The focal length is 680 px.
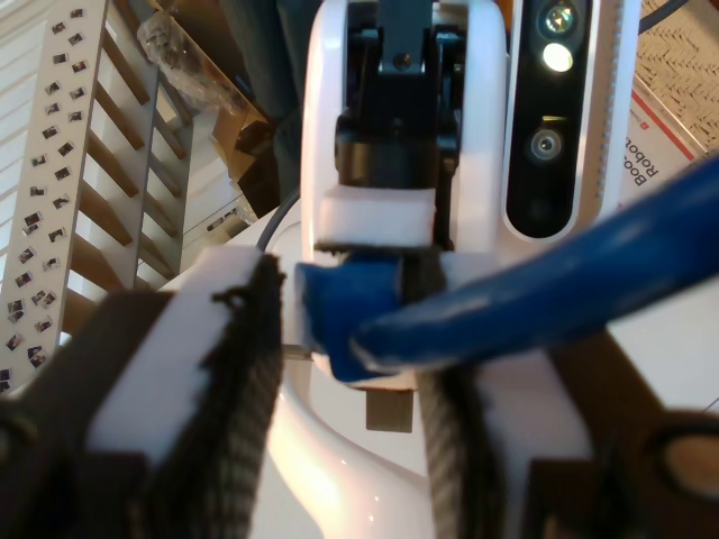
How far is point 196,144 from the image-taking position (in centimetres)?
321.0

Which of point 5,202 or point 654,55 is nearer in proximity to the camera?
point 654,55

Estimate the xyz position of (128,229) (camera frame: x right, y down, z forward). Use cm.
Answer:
(-99.2, -15.6, 285.4)

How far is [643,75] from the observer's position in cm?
137.5

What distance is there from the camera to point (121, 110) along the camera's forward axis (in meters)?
2.799

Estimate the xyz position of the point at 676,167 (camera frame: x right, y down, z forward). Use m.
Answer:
(0.615, -0.198, 1.373)

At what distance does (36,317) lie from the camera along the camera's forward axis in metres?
2.330

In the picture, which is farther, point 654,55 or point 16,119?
point 16,119

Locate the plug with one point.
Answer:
(343, 309)

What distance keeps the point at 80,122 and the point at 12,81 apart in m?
0.436

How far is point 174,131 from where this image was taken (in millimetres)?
3115

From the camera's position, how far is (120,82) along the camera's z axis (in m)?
2.781

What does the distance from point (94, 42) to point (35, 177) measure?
0.556 meters

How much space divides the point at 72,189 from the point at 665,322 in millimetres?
2058

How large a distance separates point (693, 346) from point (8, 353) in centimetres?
210.2

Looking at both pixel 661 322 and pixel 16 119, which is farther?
pixel 16 119

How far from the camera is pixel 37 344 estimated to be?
7.576 feet

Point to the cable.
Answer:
(528,309)

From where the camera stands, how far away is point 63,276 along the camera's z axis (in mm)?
2373
